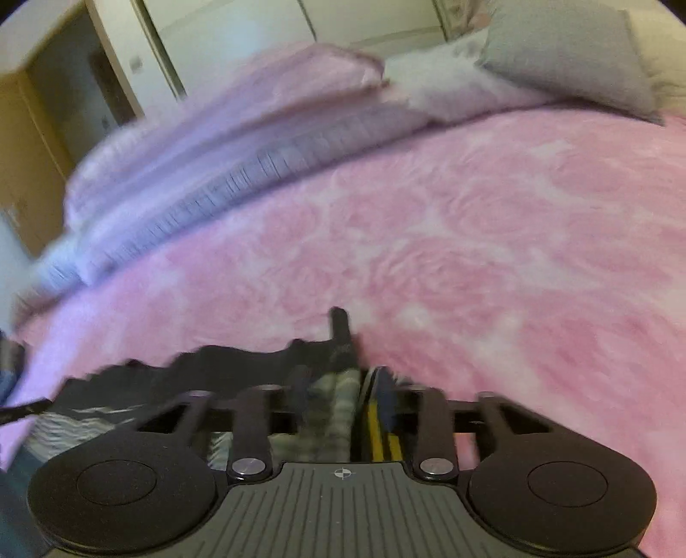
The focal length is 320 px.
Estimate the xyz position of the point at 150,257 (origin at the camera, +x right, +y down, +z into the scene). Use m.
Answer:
(-0.400, -0.088, 0.617)

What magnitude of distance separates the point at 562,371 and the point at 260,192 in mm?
565

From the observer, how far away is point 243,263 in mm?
440

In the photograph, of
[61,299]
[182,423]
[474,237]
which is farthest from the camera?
[61,299]

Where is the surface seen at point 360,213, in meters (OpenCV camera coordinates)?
(0.032, -0.112, 0.423)

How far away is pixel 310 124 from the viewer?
0.52m

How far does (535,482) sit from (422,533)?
0.03 m

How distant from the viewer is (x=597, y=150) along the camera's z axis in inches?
14.01

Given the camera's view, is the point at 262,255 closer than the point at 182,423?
No

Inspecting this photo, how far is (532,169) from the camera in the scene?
1.229 ft

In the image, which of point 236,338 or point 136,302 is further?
point 136,302

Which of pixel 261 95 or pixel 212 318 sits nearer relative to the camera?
pixel 212 318

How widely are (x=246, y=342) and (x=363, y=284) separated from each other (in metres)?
0.13

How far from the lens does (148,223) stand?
1.920ft

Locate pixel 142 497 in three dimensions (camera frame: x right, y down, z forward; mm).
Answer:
(-35, 36, 43)

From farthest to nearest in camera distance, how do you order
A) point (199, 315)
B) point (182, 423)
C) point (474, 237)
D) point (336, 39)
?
point (336, 39), point (199, 315), point (474, 237), point (182, 423)

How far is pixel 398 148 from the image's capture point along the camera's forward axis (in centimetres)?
54.3

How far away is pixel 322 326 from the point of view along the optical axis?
0.30 meters

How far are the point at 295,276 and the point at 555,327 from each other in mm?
277

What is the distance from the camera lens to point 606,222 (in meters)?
0.26

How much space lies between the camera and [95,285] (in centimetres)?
64.7

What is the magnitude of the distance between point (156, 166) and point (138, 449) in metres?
0.65

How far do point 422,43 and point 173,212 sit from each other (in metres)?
1.94
